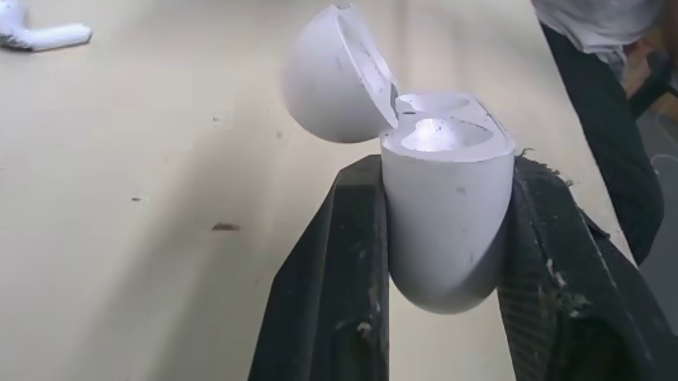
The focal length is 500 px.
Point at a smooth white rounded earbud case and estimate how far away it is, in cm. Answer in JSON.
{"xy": [332, 65], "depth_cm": 8.2}
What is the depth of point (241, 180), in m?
0.185
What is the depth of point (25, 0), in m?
0.200
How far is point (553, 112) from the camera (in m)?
0.349
